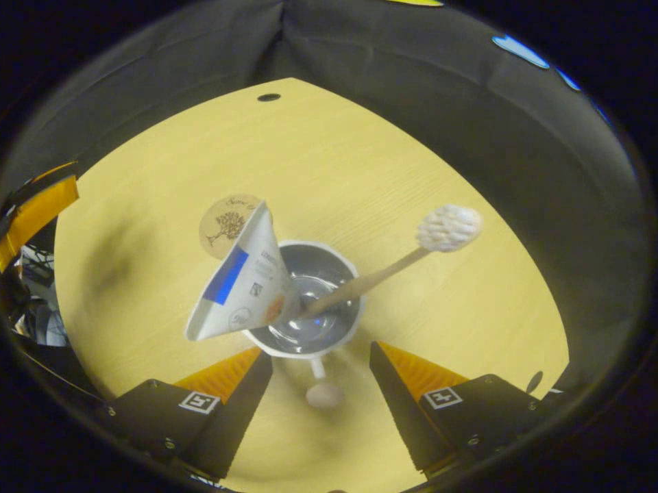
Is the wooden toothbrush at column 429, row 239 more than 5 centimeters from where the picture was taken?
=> Yes.
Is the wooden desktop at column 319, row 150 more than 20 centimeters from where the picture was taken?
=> Yes.
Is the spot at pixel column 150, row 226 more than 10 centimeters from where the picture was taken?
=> Yes.
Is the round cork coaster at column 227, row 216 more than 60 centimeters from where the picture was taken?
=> No.
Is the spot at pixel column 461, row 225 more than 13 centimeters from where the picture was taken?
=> No.
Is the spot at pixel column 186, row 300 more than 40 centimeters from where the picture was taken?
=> No.
